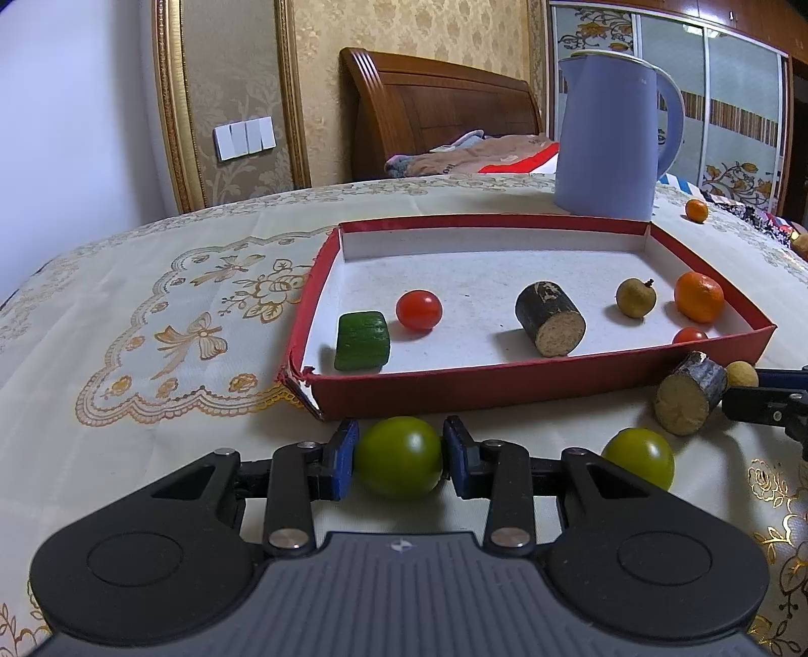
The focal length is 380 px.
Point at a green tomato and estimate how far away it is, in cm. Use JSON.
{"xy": [398, 464], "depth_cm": 12.5}
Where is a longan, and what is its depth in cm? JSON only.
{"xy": [635, 298], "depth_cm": 22.9}
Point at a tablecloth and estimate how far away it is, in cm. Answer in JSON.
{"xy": [152, 314], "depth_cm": 28.1}
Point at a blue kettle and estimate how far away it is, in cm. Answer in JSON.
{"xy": [611, 137], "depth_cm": 37.2}
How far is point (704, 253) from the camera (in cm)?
35.2
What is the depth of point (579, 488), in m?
0.073
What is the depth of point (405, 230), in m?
0.316
